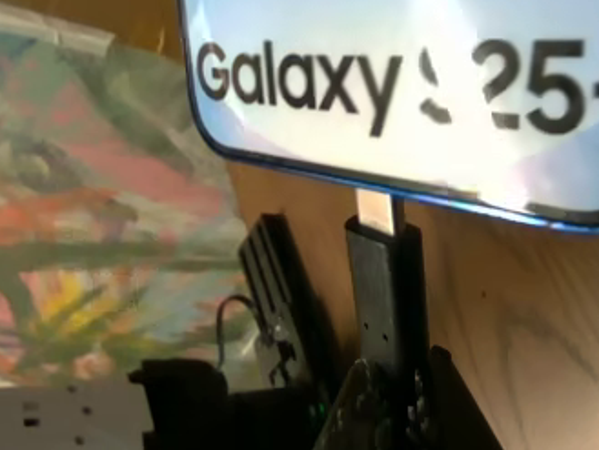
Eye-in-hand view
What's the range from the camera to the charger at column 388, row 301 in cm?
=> around 8.9 centimetres
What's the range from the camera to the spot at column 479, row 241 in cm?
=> around 38.2 centimetres
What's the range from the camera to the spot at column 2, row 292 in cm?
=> around 116.2 centimetres
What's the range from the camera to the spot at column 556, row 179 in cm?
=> around 6.3 centimetres
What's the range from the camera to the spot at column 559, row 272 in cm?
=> around 32.9 centimetres
